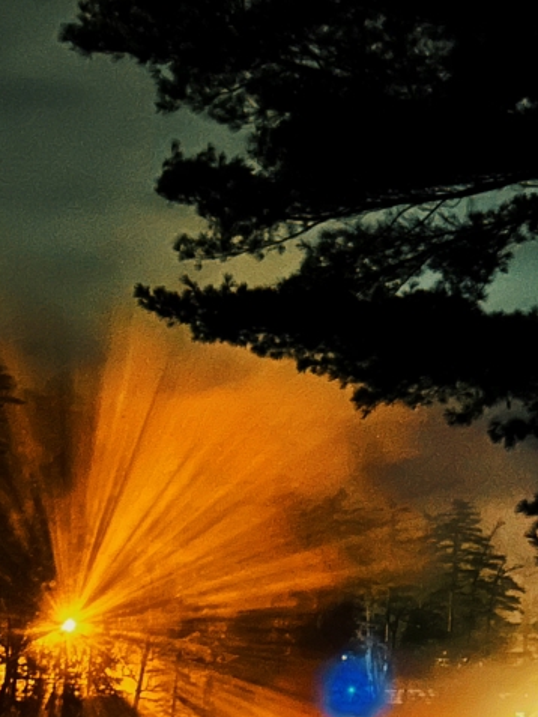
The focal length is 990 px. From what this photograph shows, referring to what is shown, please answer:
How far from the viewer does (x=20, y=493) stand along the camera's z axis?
50732mm

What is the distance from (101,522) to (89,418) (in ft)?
21.6

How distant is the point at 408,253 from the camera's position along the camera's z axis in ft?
30.6

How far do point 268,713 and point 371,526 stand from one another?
1949 cm

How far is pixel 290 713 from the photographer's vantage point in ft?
189

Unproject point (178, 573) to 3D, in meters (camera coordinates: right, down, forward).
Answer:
(-5.84, 13.85, 63.93)

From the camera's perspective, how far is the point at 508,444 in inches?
361

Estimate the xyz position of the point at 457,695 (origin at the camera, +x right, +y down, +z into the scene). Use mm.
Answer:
(13049, 23342, 67183)

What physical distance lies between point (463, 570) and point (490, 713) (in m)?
11.4

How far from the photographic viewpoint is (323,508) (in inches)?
2853

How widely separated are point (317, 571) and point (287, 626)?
255 inches

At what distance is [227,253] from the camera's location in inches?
374

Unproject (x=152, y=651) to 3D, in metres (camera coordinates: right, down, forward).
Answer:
(-6.34, 15.99, 54.05)

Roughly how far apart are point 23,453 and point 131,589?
10.8 metres

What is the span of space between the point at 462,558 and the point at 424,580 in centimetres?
375

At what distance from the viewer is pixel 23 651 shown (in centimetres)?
4469

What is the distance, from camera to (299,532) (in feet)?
230

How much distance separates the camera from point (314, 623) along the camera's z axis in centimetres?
5952
